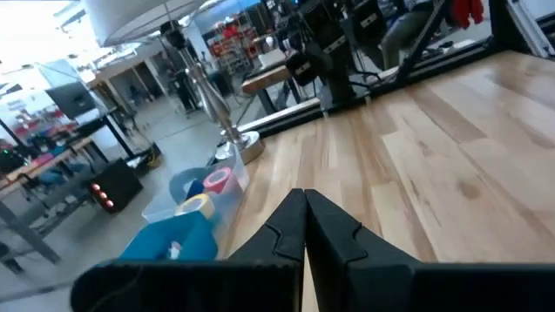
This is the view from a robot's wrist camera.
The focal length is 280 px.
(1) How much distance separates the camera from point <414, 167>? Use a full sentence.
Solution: The range from the camera to point <414, 167> is 408 millimeters.
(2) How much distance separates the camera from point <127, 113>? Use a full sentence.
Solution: The range from the camera to point <127, 113> is 4734 millimeters.
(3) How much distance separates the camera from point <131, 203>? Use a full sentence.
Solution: The range from the camera to point <131, 203> is 3449 millimeters.
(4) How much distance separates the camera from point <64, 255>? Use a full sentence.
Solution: The range from the camera to point <64, 255> is 2937 millimeters.
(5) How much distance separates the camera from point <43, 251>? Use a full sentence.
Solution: The range from the camera to point <43, 251> is 2841 millimeters.
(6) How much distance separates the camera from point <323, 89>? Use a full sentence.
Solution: The range from the camera to point <323, 89> is 805 millimeters.
